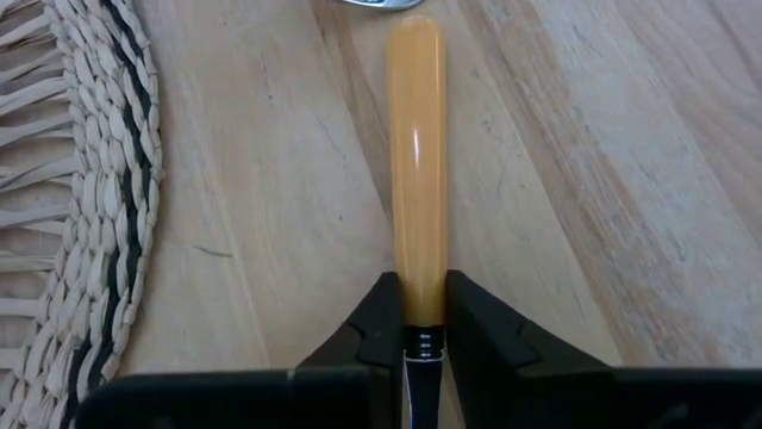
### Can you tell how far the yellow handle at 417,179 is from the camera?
0.102 meters

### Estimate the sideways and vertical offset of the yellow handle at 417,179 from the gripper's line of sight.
0.001 meters left and 0.030 meters up

